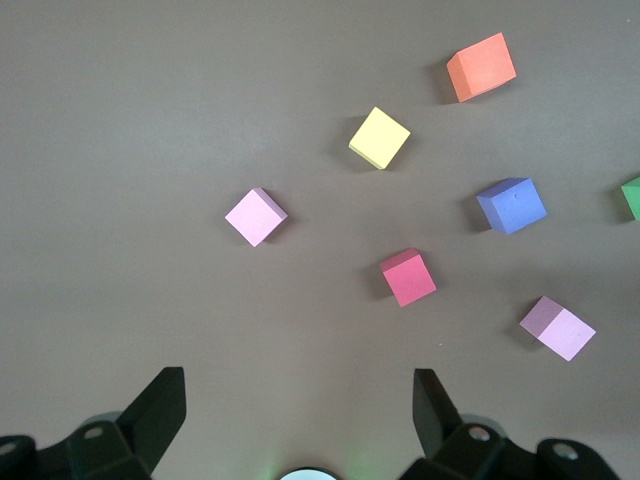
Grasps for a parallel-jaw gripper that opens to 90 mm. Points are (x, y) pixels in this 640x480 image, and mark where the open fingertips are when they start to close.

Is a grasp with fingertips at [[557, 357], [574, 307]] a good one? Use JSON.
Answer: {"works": true}

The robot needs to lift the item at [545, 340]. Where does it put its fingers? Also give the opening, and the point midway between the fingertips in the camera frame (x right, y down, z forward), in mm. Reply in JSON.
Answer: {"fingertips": [[537, 343], [569, 307]], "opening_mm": 75, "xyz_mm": [358, 126, 599]}

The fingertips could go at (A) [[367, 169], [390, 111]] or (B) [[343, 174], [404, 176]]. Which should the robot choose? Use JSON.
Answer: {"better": "A", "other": "slips"}

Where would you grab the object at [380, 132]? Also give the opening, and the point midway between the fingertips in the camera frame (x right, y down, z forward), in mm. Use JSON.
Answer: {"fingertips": [[355, 123], [400, 156]], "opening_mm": 81, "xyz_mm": [79, -151, 561]}

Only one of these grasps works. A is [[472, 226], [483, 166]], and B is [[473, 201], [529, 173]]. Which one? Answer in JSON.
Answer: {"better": "B", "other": "slips"}

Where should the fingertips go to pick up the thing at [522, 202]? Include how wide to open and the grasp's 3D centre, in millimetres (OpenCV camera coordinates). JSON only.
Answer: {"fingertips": [[501, 234], [509, 174]], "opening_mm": 89, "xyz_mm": [270, -58, 572]}

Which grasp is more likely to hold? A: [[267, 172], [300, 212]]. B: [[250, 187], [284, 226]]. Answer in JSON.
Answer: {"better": "B", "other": "misses"}

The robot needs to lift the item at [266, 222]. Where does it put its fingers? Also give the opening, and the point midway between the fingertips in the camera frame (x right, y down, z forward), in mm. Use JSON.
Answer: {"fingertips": [[235, 199], [281, 232]], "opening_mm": 85, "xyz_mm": [-99, -43, 595]}

